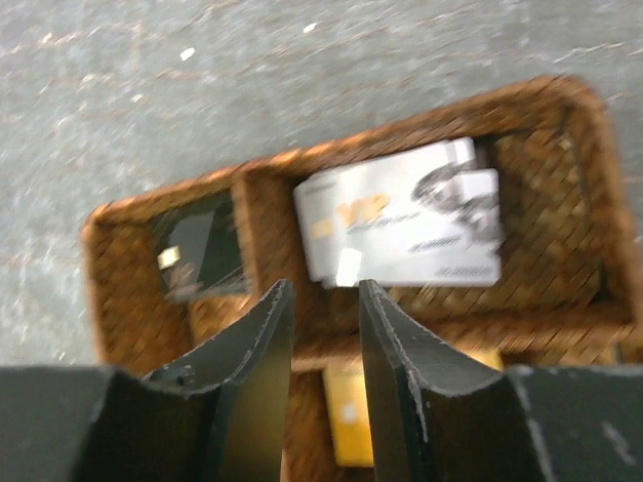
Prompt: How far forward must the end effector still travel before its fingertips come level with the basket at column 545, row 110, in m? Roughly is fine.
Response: 0.08 m.

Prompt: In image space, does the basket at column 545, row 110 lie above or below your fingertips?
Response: Above.

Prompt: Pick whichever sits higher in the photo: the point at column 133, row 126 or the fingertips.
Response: The point at column 133, row 126.

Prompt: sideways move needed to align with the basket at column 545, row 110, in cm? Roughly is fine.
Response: 9 cm right.

